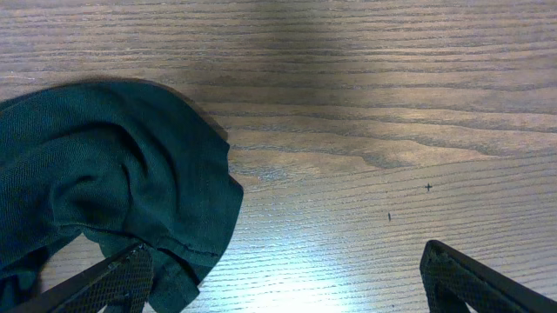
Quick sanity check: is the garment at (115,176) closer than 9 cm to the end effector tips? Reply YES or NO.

NO.

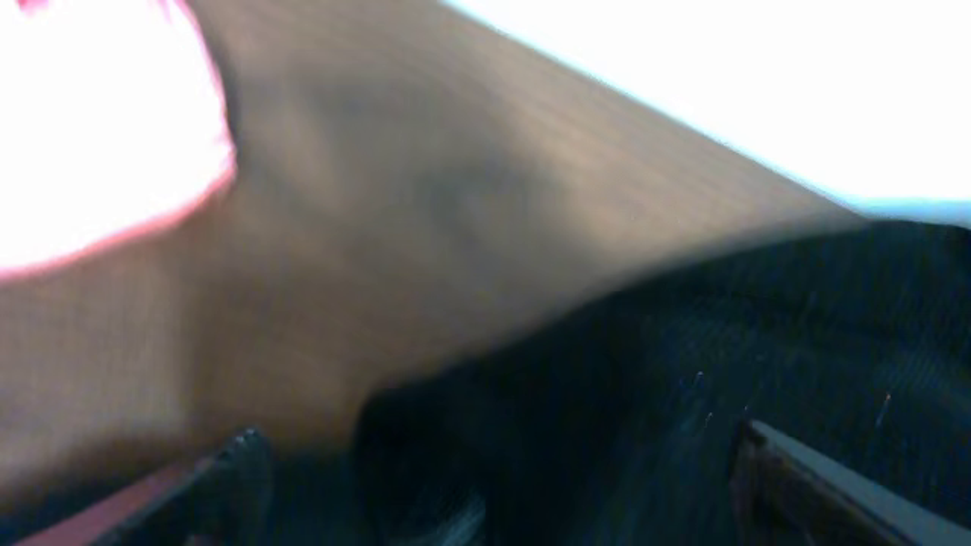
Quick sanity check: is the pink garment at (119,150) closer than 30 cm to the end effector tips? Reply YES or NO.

YES.

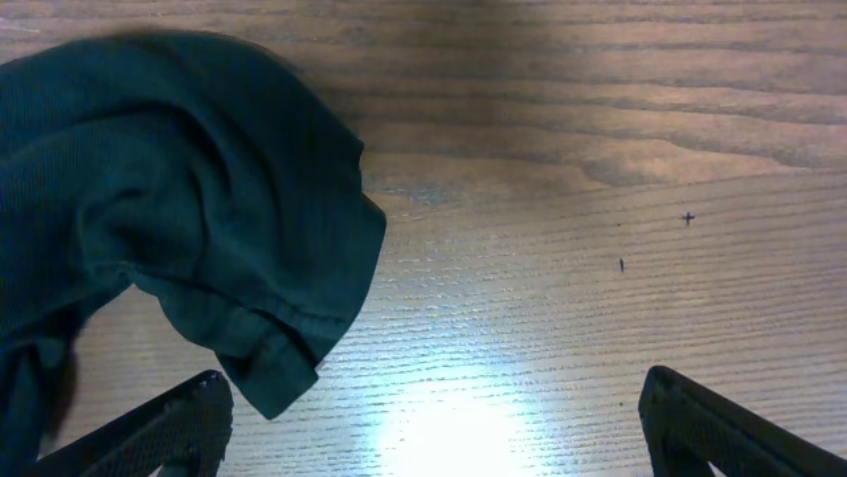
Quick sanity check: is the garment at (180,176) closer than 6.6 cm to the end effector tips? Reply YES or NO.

NO.

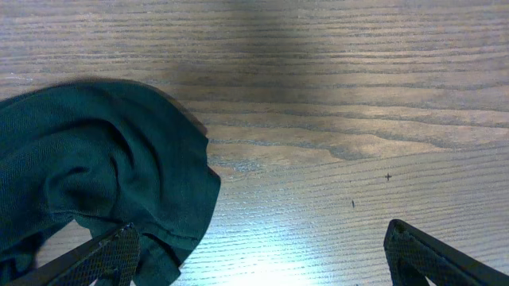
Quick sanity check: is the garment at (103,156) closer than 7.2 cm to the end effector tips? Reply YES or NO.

NO.

